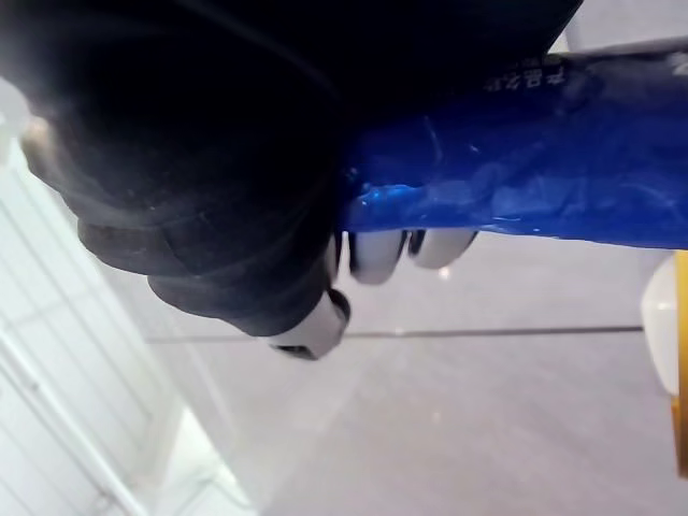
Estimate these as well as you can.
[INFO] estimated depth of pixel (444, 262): 0.105 meters
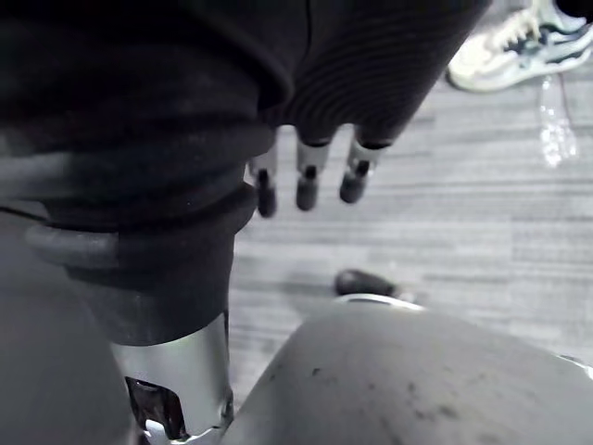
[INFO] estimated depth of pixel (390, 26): 0.052 meters
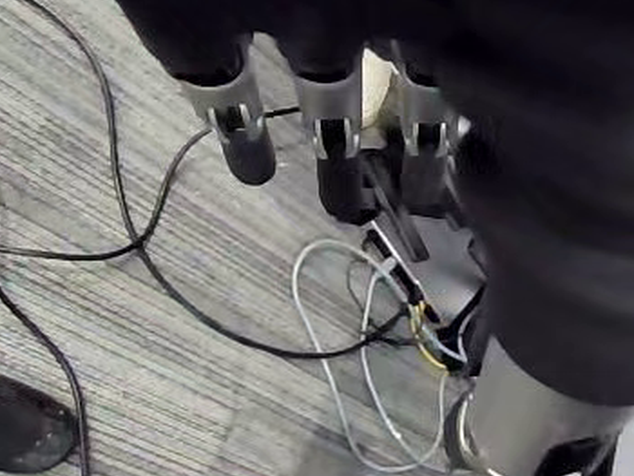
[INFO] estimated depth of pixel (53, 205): 0.542 meters
